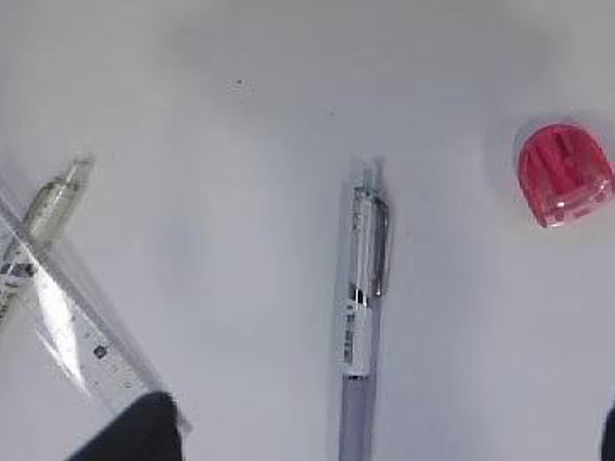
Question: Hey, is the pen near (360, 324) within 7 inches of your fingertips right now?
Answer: no

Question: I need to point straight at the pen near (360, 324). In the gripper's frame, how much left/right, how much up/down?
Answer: 0.3 inches left and 4.5 inches down

